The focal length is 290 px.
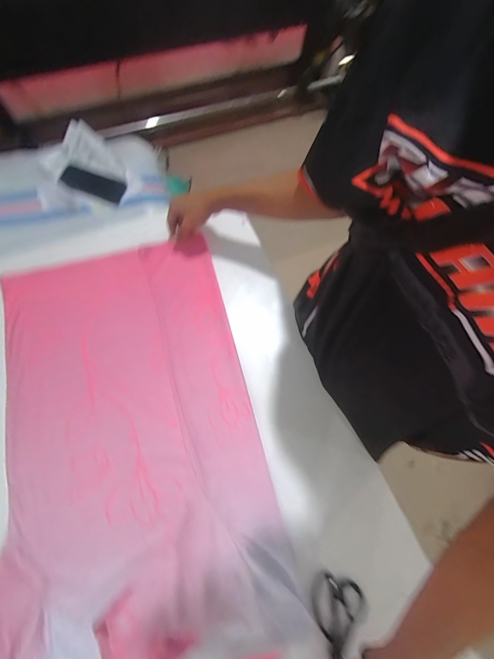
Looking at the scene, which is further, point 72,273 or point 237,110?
point 237,110

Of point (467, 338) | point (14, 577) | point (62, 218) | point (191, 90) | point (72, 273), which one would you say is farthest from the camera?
point (191, 90)

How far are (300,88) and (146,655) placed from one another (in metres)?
2.403

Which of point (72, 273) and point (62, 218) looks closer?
point (72, 273)

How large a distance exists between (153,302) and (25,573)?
477 millimetres

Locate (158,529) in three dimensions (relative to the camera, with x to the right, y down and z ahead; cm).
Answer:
(-14.4, 32.3, 47.0)

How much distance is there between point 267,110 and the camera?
1840 millimetres

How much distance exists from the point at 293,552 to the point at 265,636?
0.108 metres

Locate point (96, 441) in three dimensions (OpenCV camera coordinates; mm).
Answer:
(-268, 199, 516)

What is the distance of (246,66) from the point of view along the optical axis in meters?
1.553

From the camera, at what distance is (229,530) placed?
467mm

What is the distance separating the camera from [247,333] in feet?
1.989

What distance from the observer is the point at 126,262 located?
628 mm

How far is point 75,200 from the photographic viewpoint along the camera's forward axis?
0.788m

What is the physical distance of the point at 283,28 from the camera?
4.750 ft

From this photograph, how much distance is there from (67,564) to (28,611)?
0.217 ft

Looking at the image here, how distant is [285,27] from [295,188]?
159.5 cm

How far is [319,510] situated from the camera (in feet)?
1.611

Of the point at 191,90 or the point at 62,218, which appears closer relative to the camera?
the point at 62,218

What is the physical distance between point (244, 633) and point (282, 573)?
9.1 centimetres

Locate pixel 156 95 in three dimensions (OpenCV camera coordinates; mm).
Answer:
(-503, -1303, 1619)

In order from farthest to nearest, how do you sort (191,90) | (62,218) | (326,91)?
1. (326,91)
2. (191,90)
3. (62,218)

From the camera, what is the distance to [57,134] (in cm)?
165.8
